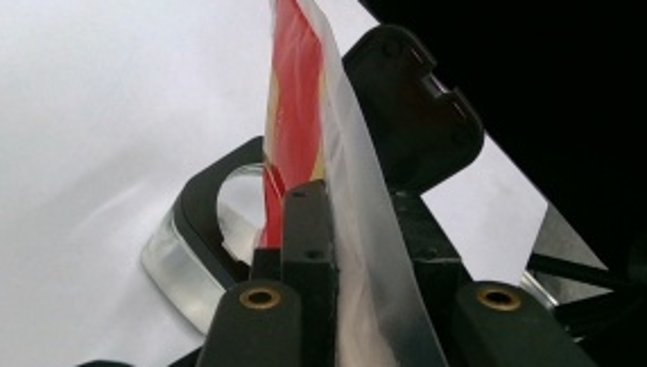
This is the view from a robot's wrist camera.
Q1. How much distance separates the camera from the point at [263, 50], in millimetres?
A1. 385 millimetres

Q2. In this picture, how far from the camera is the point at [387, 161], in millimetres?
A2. 235 millimetres

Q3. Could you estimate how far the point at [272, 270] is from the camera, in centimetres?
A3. 9.4 centimetres

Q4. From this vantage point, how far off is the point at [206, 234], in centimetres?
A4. 20.8 centimetres

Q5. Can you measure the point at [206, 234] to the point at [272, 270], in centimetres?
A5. 12.1 centimetres

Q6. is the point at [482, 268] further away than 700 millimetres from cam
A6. no

